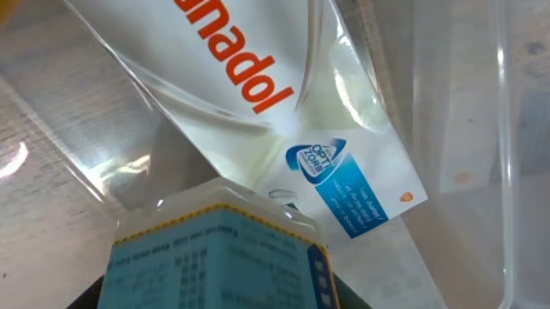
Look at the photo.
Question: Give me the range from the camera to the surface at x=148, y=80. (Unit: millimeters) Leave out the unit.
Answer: 108

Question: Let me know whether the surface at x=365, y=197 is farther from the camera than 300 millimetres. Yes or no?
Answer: no

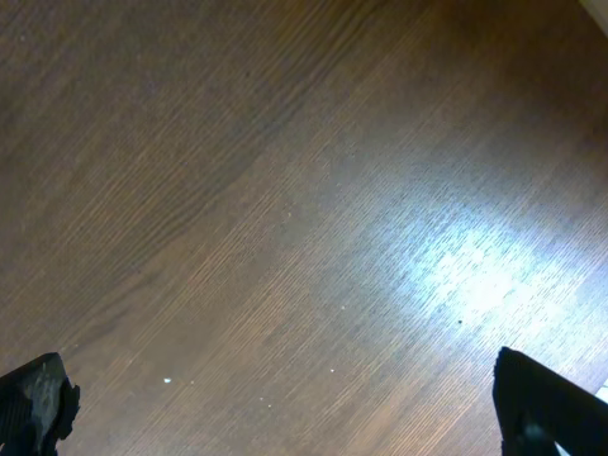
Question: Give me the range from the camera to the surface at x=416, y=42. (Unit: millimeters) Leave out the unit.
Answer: 315

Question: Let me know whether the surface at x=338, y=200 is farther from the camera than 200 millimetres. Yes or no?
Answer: yes

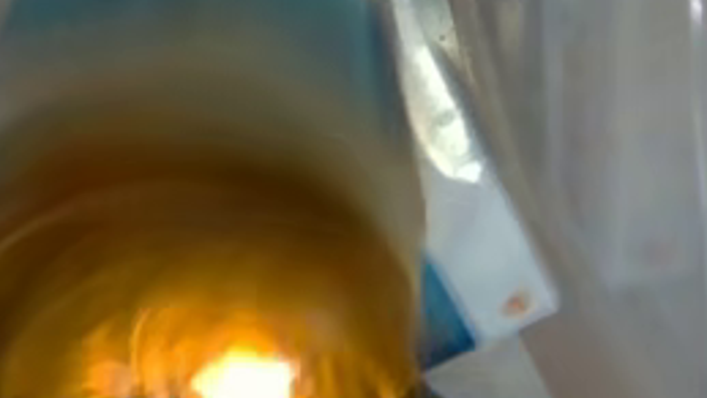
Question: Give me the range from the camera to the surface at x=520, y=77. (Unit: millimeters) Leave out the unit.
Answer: 164

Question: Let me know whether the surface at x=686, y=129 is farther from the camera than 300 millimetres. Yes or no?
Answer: no

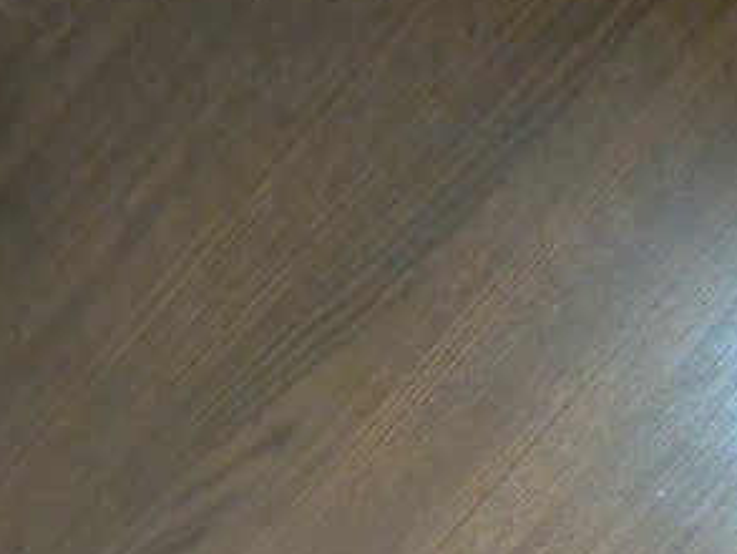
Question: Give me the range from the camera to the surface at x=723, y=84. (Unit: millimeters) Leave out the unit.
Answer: 296

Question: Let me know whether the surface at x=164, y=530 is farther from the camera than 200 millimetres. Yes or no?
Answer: yes

